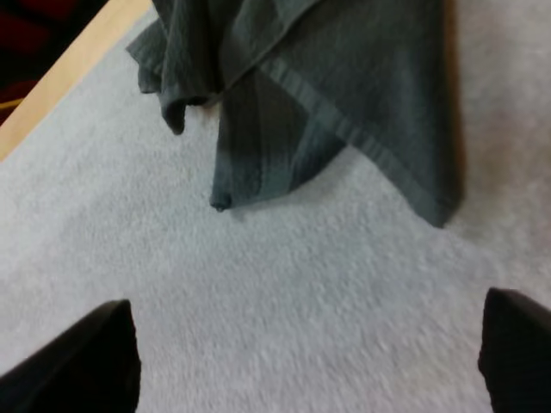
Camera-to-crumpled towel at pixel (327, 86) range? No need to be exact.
It's roughly 31 cm from the lens.
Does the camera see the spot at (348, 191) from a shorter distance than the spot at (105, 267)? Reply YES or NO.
YES.
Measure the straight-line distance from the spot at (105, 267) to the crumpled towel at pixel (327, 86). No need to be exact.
About 28 cm apart.
